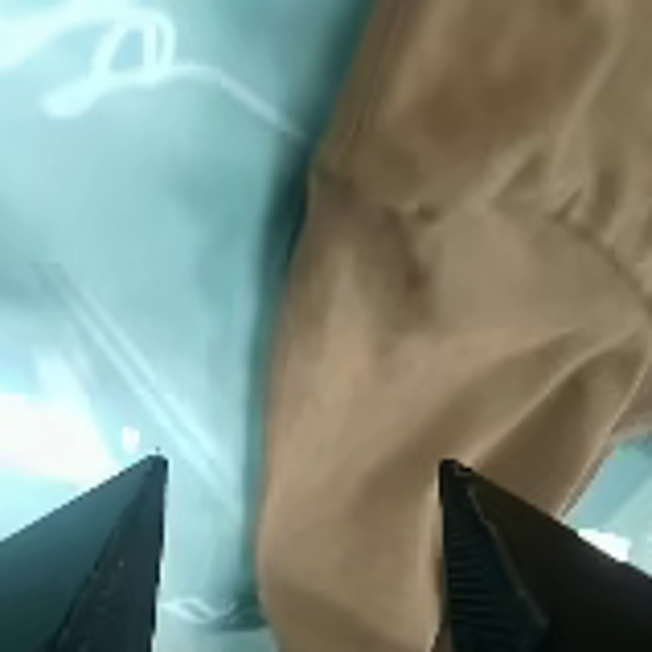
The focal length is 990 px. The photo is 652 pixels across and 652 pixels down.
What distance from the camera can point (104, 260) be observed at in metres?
0.176

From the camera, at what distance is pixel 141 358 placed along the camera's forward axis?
196 millimetres

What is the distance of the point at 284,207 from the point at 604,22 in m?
0.085

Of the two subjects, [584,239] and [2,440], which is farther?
[584,239]

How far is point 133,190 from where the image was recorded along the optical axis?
0.170 metres

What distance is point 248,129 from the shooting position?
0.584 ft

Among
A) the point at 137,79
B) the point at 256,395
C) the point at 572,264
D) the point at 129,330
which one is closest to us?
the point at 137,79

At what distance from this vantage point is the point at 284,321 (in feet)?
0.713

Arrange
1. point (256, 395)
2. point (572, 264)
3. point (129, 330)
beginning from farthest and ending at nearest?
point (572, 264)
point (256, 395)
point (129, 330)

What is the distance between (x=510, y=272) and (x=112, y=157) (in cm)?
12.6

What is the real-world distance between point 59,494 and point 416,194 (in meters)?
0.099

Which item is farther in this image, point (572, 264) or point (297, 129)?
point (572, 264)

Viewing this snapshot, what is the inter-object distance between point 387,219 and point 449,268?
29 millimetres

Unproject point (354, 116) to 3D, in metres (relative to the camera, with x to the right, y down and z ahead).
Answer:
(0.006, -0.041, 0.192)

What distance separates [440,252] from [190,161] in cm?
7.7

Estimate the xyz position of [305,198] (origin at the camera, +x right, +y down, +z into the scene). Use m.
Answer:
(-0.004, -0.026, 0.199)

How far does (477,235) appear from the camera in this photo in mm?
237

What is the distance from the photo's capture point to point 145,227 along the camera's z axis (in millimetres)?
177

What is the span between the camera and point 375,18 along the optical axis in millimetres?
181

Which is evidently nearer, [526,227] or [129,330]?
[129,330]

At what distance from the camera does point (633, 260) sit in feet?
0.980

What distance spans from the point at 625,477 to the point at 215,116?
303 millimetres

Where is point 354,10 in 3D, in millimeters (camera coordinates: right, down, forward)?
(5, -56, 177)
